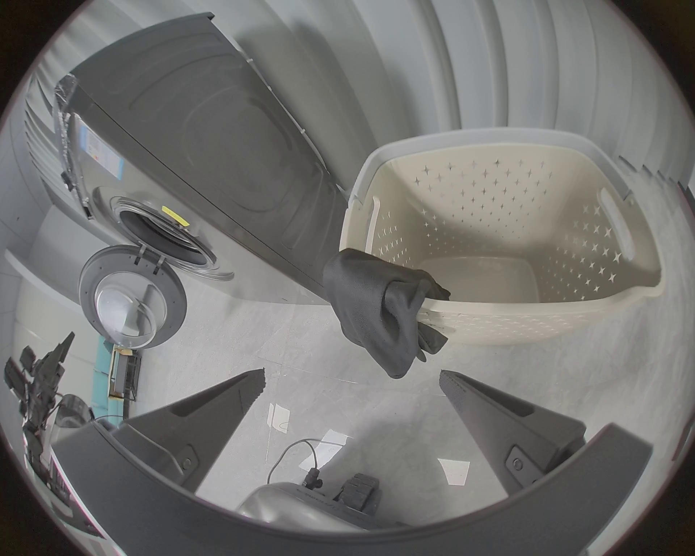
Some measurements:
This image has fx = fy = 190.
Depth comparison between the surface at <369, 393> and the surface at <245, 433>: which is farther?
Answer:
surface at <245, 433>
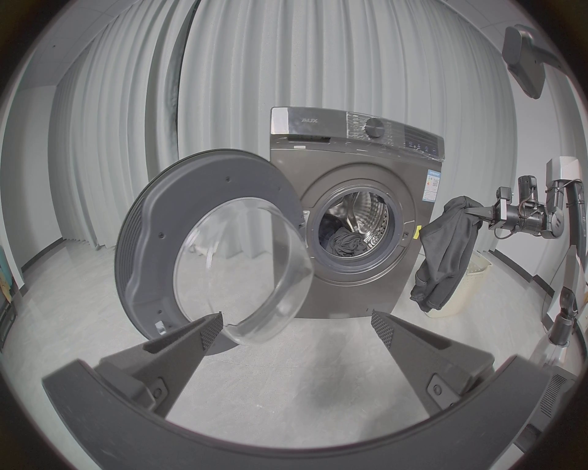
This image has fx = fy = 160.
Depth comparison between the surface at <416, 176> and the surface at <358, 259>: which is farther?
Answer:
surface at <358, 259>
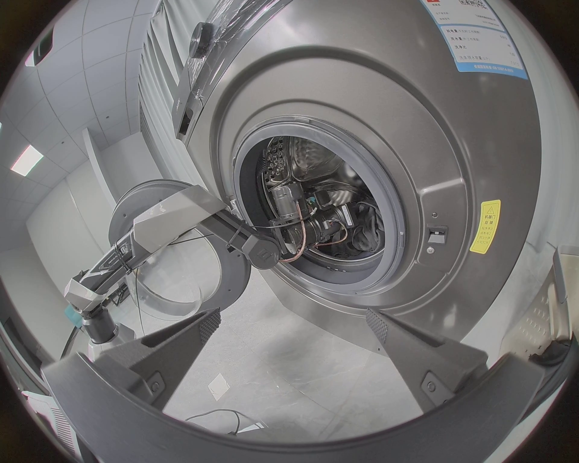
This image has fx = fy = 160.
Depth comparison between the surface at <186, 264> and the surface at <205, 208>: which is farther?
Answer:
surface at <186, 264>
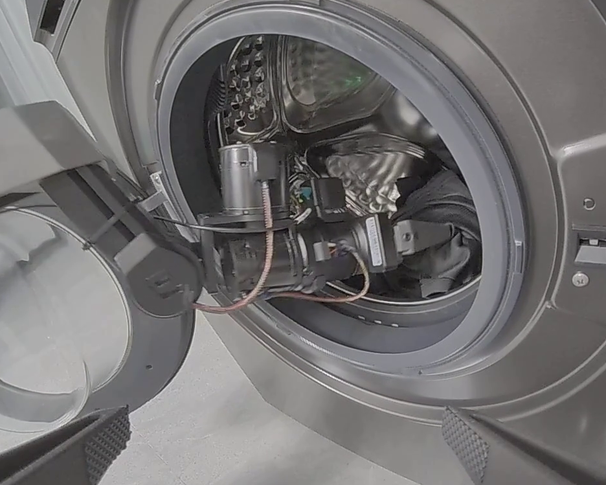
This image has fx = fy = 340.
Depth comparison between the surface at <415, 45> and the surface at <271, 270>: which is farther?
Answer:
surface at <271, 270>
